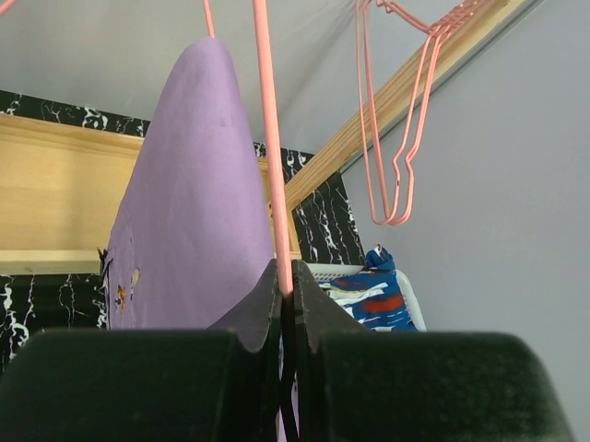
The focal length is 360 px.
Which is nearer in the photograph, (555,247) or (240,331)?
(240,331)

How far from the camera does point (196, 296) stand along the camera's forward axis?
0.199 metres

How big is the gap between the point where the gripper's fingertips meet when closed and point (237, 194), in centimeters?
6.7

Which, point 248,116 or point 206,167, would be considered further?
point 248,116

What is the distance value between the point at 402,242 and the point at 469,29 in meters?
0.510

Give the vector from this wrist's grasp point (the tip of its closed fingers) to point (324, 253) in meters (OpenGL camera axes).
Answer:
(0.064, -0.047, -0.665)

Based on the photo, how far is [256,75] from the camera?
0.678 metres

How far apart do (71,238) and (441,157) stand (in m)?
0.707

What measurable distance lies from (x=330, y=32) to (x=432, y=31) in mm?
265

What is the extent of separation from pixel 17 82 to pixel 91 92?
0.107 m

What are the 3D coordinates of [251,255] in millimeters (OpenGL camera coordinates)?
(-23, -16, -181)

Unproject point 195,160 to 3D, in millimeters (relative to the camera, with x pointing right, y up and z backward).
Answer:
(-60, 38, -215)

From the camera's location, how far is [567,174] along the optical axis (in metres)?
0.575

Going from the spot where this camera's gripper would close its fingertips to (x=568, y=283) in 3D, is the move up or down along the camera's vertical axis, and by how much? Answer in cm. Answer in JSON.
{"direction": "down", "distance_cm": 7.5}

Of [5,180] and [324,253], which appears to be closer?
[5,180]

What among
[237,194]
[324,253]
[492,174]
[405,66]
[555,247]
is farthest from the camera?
[324,253]

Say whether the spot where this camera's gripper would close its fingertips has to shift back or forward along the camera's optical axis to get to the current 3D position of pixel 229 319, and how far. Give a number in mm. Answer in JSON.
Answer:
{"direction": "back", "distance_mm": 63}

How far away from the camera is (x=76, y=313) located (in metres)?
0.510

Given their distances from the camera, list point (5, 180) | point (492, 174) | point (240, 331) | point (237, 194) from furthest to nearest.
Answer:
1. point (492, 174)
2. point (5, 180)
3. point (237, 194)
4. point (240, 331)

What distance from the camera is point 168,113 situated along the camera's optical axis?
249 mm

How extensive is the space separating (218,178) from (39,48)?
21.72 inches

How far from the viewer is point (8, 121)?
536 millimetres

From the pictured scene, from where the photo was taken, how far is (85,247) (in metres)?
0.550

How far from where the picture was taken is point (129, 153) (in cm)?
65.0

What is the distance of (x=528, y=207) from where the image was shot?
0.619 meters

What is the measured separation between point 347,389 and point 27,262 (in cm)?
56.8

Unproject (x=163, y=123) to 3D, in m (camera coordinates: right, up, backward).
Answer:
(-0.094, 0.071, -0.253)
